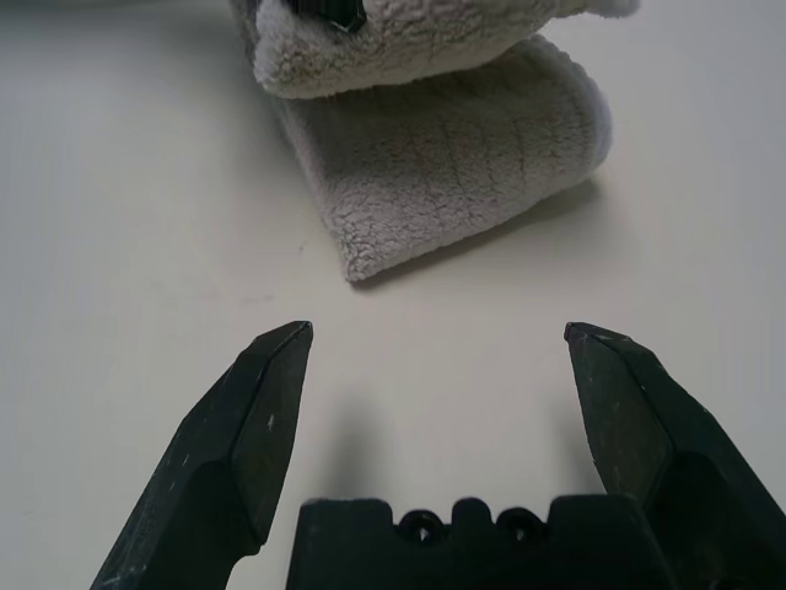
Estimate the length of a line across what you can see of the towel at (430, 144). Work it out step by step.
Actual size ≈ 12.0 cm
Edges: (313, 192), (589, 79)
Apparent size = √((589 − 313)² + (192 − 79)²) = 298 px
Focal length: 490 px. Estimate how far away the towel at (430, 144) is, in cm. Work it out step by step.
Distance from the camera = focal length × actual size / apparent size = 490 × 12.0 / 298 = 19.7 cm
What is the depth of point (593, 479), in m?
0.16
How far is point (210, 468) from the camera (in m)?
0.07
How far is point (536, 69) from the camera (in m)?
0.19
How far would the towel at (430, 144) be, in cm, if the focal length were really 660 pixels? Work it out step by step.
Distance from the camera = focal length × actual size / apparent size = 660 × 12.0 / 298 = 26.6 cm
